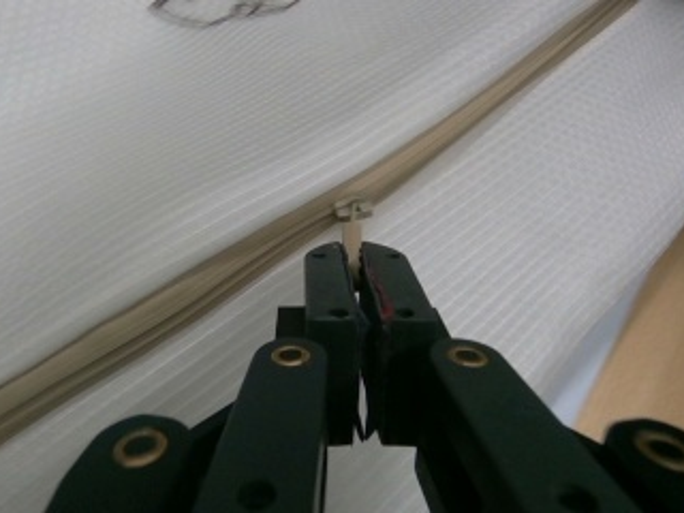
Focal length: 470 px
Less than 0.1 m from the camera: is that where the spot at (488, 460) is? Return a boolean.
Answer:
True
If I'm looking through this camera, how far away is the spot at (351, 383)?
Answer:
0.080 m
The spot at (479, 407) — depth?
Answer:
0.062 m
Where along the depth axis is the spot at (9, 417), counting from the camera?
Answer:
0.109 m
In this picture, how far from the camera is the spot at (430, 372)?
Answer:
0.072 m
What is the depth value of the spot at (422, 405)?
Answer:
0.077 m
